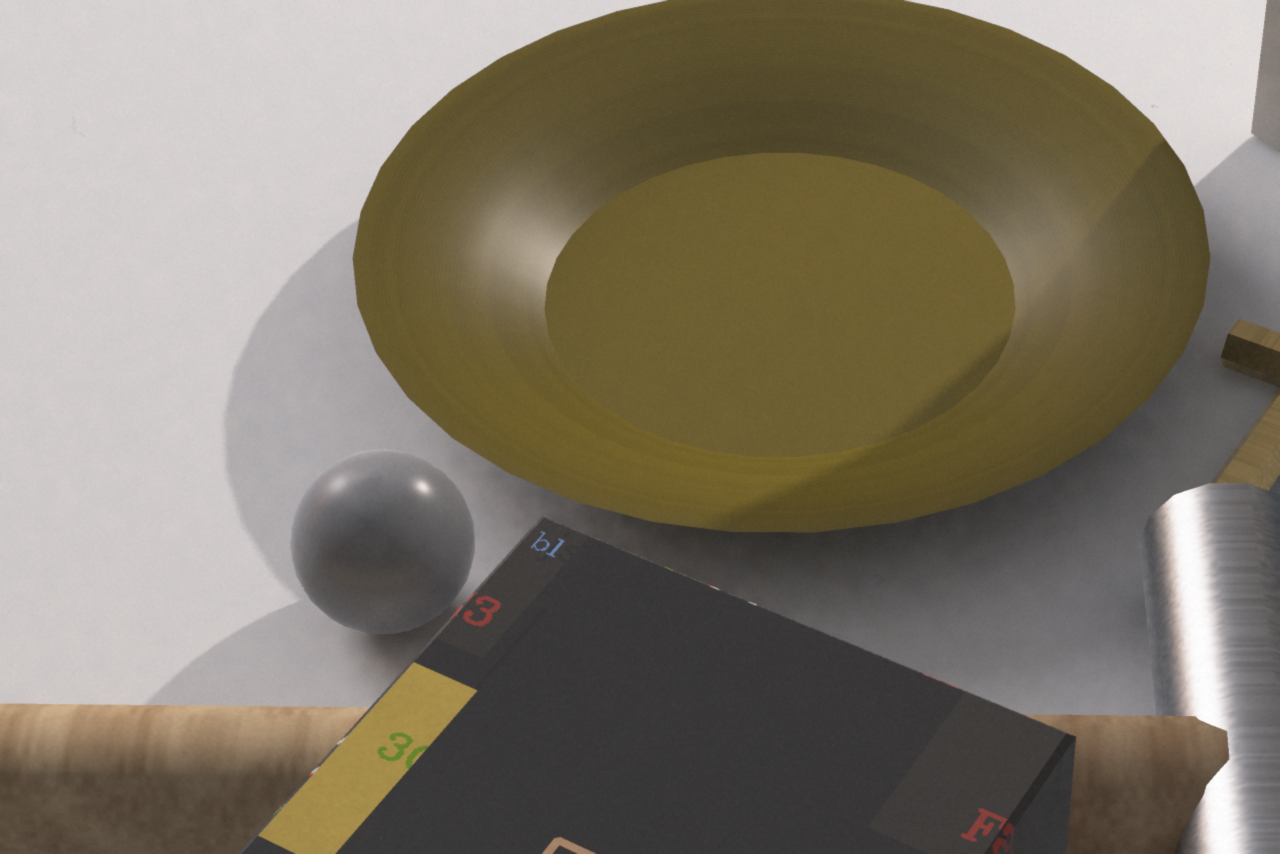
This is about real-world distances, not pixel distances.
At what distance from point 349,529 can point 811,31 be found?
16.9cm

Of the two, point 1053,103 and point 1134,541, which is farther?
point 1053,103

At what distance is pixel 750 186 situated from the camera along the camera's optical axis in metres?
0.601

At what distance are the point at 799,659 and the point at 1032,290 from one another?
251 mm

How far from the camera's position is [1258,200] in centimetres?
59.9

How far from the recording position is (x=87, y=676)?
1.701ft

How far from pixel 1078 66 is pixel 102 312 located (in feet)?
0.626

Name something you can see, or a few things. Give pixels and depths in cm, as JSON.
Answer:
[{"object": "plate", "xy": [781, 262], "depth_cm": 58.4}]

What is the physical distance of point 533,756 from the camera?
325 mm

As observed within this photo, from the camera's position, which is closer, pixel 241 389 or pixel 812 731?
pixel 812 731

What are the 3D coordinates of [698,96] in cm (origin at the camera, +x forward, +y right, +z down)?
(61.2, 1.1, -6.4)

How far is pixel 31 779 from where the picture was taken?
472 millimetres

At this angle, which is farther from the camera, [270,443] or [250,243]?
[250,243]

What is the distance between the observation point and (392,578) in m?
0.504

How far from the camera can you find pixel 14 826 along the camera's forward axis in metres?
0.473

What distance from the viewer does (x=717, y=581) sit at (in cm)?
52.9

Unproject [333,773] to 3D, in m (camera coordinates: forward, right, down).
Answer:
(0.324, -0.032, 0.036)

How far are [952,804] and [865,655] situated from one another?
0.073 ft
